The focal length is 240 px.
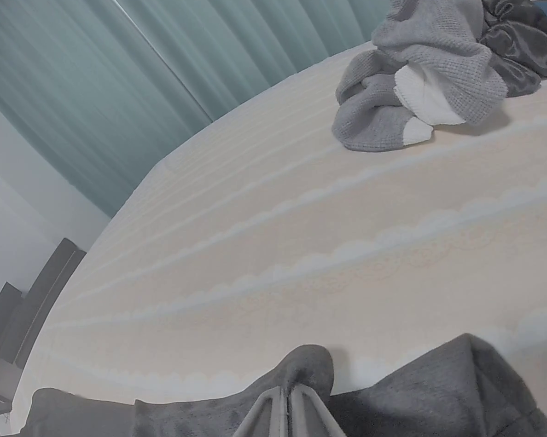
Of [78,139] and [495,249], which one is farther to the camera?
[78,139]

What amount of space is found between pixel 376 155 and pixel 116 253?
0.57 meters

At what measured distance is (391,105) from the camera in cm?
22.6

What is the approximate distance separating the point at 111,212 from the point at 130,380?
2.51 m

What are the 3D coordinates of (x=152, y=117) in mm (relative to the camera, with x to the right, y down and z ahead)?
(-749, -649, 1387)

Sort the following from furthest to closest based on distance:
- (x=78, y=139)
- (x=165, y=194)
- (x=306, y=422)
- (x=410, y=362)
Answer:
(x=78, y=139) → (x=165, y=194) → (x=410, y=362) → (x=306, y=422)

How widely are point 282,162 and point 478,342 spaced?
0.28 metres

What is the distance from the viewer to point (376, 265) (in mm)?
132

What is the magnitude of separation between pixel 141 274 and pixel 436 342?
36.3 cm

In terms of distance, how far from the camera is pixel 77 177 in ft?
6.06

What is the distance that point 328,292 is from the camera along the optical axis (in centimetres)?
13.6

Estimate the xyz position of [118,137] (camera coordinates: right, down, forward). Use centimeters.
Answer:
(-108.7, -61.0, 151.6)

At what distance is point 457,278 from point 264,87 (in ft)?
4.29

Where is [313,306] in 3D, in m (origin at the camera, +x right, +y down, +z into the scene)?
(0.024, 0.052, 0.135)

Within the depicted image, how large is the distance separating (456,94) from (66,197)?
106.55 inches

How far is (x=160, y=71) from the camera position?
1168 mm

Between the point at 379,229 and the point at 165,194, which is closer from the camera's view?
the point at 379,229

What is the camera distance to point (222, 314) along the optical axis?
0.17 m

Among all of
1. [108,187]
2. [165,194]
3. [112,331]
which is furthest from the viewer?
[108,187]

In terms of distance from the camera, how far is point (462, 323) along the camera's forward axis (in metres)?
0.08

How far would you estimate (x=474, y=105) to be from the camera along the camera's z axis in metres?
0.14

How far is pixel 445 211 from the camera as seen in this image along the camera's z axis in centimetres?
13.1

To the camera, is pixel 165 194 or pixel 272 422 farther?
pixel 165 194
